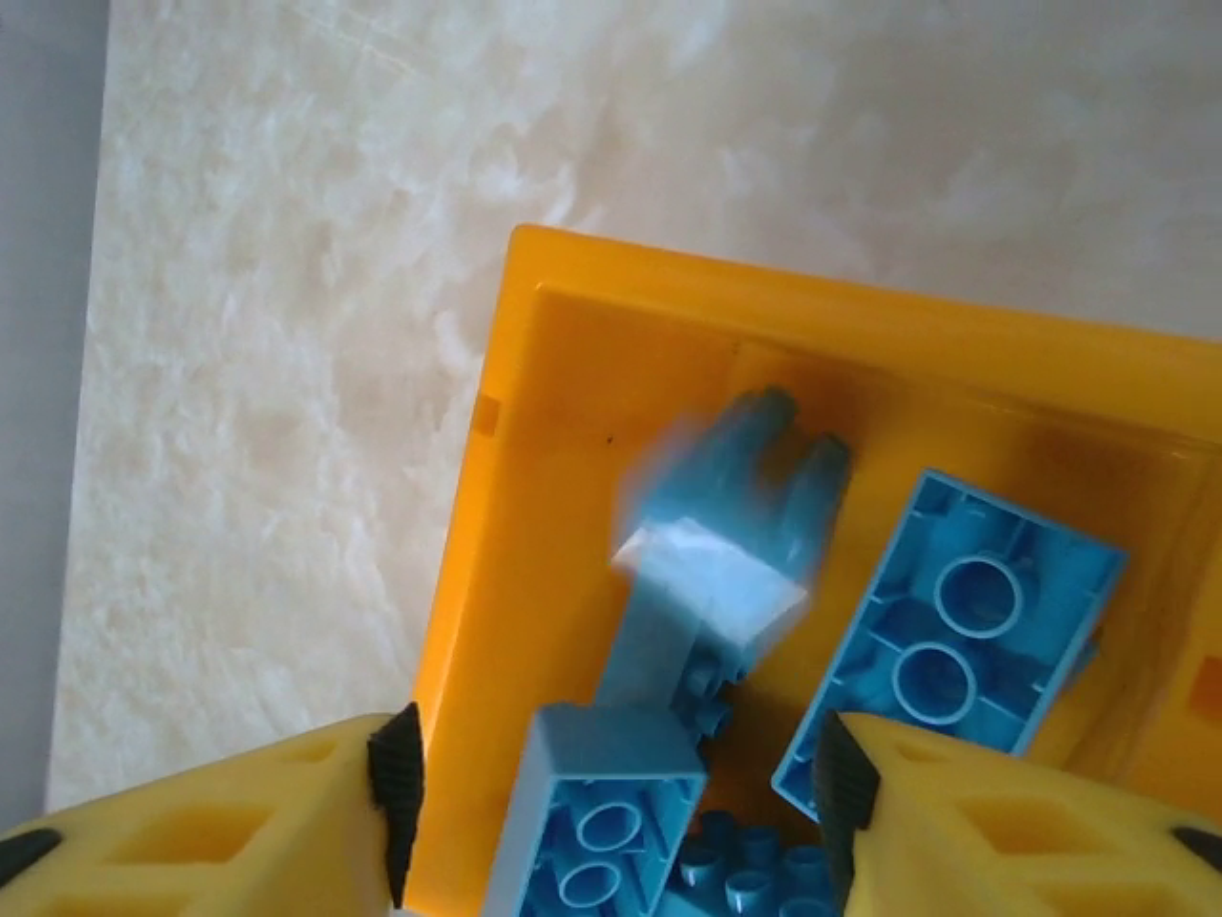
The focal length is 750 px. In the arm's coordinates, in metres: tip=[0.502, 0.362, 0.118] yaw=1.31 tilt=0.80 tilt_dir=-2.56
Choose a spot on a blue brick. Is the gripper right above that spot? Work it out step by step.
Blue brick: pixel (969, 631)
Going straight down, the gripper lands at: (879, 634)
Gap right in the picture ≈ 0.029 m
Gap up in the picture ≈ 0.010 m
Picture right, in the arm's axes = (cos(yaw), sin(yaw)) = (cos(1.31), sin(1.31)) = (0.258, 0.966)
Picture up, in the arm's axes = (-sin(yaw), cos(yaw)) = (-0.966, 0.258)
Move = gap right × picture right + gap up × picture up = 0.029 × (0.258, 0.966) + 0.010 × (-0.966, 0.258) = (-0.002, 0.031) m
Target = tip + move = (0.502, 0.362) + (-0.002, 0.031) = (0.500, 0.393) m
Length of the move = √((-0.002)² + 0.031²) = 0.031 m
Lined up (within 0.02 m)? 0.031 ≥ 0.02, so no
